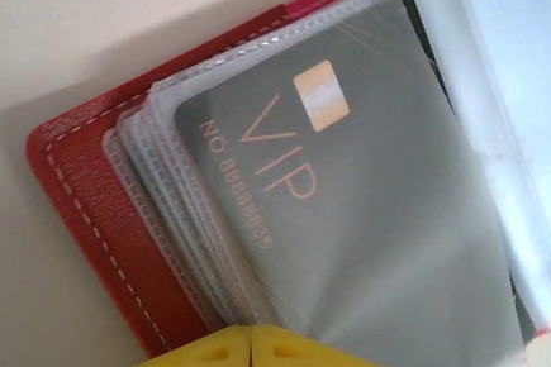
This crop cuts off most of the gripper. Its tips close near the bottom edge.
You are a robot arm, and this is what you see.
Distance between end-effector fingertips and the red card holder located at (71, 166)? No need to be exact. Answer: about 0.05 meters
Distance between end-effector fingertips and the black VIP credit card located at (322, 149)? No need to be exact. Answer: about 0.04 meters
